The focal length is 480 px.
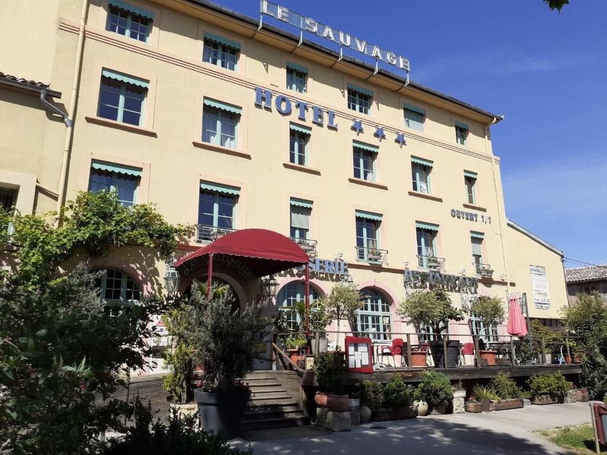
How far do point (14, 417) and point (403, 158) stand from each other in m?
18.1

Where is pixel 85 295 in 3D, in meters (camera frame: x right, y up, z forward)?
(-4.38, -1.38, 9.61)

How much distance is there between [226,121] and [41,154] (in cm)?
578

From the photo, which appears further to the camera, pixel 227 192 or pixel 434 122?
pixel 434 122

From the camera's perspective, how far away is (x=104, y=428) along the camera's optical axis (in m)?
4.18

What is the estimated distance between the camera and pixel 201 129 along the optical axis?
15.2 m

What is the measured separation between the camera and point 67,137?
12703mm

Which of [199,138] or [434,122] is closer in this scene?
[199,138]

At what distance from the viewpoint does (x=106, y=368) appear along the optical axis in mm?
4031

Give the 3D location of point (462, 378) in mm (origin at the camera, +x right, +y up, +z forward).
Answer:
(4403, -4173, 13227)

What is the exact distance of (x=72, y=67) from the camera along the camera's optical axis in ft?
43.5

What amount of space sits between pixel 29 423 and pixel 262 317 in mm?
6848

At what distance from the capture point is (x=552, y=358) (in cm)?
1725

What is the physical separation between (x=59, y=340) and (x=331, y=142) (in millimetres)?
15317

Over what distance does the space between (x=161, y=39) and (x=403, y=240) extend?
11061 millimetres

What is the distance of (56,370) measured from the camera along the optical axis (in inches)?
117

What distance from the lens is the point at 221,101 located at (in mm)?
15711

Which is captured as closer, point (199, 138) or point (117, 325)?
point (117, 325)

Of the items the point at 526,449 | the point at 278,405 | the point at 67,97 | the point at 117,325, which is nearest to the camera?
the point at 117,325

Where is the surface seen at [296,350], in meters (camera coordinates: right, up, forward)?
(-0.19, -3.35, 13.03)

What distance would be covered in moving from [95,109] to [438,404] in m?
12.1

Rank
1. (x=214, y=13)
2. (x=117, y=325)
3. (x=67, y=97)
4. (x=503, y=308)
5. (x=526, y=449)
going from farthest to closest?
(x=503, y=308) → (x=214, y=13) → (x=67, y=97) → (x=526, y=449) → (x=117, y=325)

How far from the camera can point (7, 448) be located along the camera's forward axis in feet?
11.0
